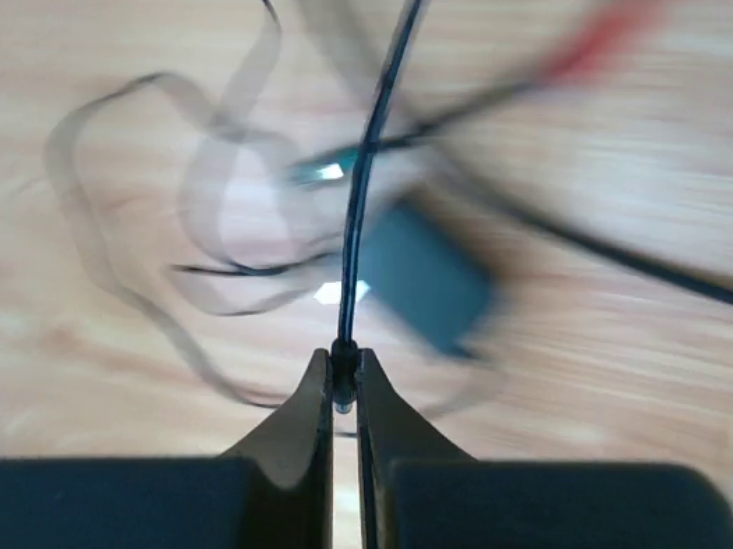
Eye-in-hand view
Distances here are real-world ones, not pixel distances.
The segment joining point column 555, row 142 and point column 418, row 321 has a length of 96 mm.
Between point column 264, row 461 and point column 602, row 117, the more distant from the lens is point column 602, row 117.
Checking point column 234, row 225 against point column 418, row 321, the one with less depth is point column 418, row 321.
In this image, the depth of point column 326, row 35 is roughly 244 mm.
Point column 601, row 272 is at a depth of 244 mm.
